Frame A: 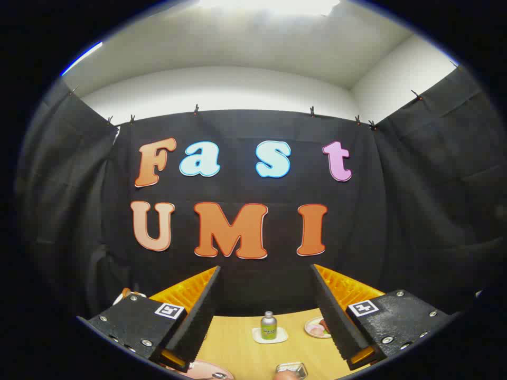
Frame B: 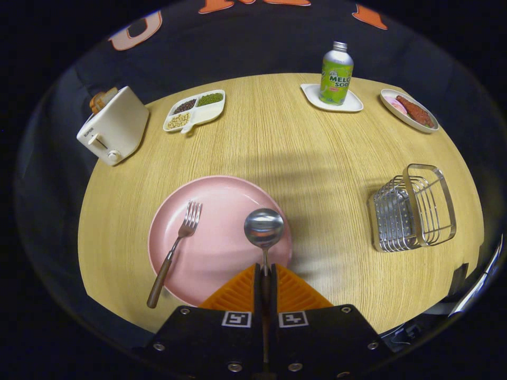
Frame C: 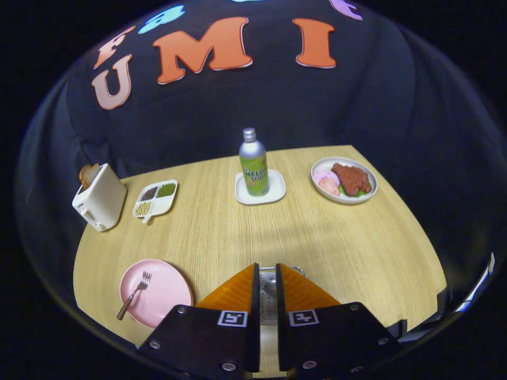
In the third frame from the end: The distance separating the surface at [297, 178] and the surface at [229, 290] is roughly 75 cm.
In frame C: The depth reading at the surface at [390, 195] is 39 cm.
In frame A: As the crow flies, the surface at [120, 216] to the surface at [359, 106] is 255 cm.
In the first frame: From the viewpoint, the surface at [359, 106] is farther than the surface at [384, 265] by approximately 84 cm.
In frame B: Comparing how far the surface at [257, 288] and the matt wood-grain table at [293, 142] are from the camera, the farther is the matt wood-grain table at [293, 142].
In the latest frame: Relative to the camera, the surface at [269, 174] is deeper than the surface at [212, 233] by 14 cm.
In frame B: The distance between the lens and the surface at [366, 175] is 24 cm.
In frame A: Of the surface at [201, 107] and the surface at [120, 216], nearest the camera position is the surface at [120, 216].
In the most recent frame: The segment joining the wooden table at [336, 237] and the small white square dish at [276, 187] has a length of 22 cm.
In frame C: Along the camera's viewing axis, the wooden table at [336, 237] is 33 cm out.
